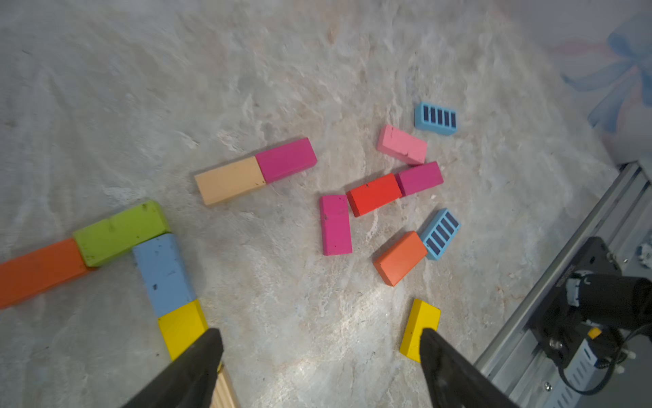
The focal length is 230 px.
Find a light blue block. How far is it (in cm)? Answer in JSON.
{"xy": [164, 275], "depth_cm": 19.7}
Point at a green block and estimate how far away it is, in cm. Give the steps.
Location: (120, 231)
Edges: (114, 215), (129, 250)
Span in the image = sqrt((129 - 114)**2 + (250 - 215)**2) = 38 px
Real span ~ 3.1 cm
Distance = focal length * real span / span in the image = 230 * 3.1 / 38 = 18.8 cm
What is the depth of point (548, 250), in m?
0.339
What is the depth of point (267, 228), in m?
0.240
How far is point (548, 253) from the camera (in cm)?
33.9
